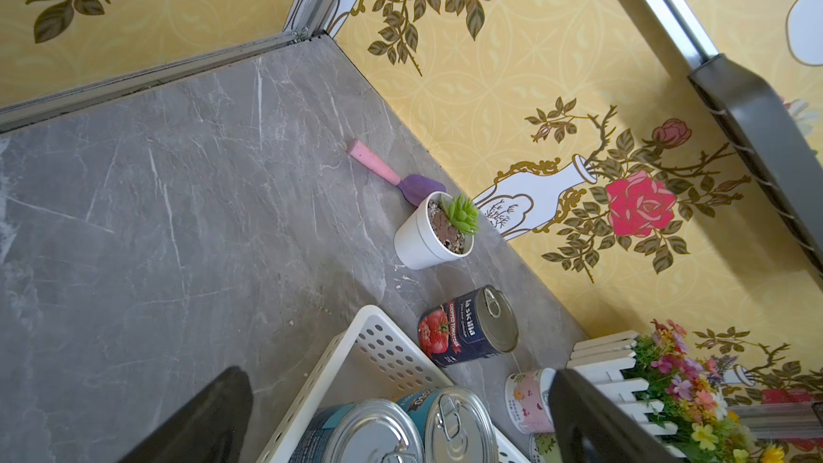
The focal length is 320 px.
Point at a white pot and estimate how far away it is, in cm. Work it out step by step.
Location: (422, 251)
Edge pixels: (415, 209), (443, 261)
Span in pixels = sqrt((443 - 415)^2 + (261 - 209)^2) = 59 px
Real span ≈ 7.5 cm
Depth = focal length * real span / span in pixels = 320 * 7.5 / 59 = 40.7 cm
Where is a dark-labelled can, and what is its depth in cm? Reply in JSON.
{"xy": [450, 416], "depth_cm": 27.1}
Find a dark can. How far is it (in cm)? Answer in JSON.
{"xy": [469, 330], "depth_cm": 36.3}
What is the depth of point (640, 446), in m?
0.065
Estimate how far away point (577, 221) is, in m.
0.634
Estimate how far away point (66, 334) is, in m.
0.231
